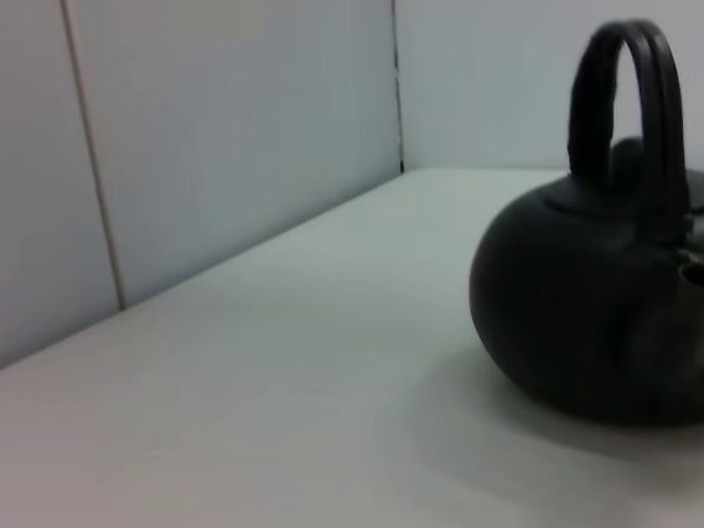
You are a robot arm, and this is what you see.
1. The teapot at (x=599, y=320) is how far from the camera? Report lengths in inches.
10.9
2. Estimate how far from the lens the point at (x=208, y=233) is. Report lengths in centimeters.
55.2
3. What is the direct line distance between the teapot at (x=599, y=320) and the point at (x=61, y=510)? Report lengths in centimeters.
21.4
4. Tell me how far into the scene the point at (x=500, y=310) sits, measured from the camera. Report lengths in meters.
0.313
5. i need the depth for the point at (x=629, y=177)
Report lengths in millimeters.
298
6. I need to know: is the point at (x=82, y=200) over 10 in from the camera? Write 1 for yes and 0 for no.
1
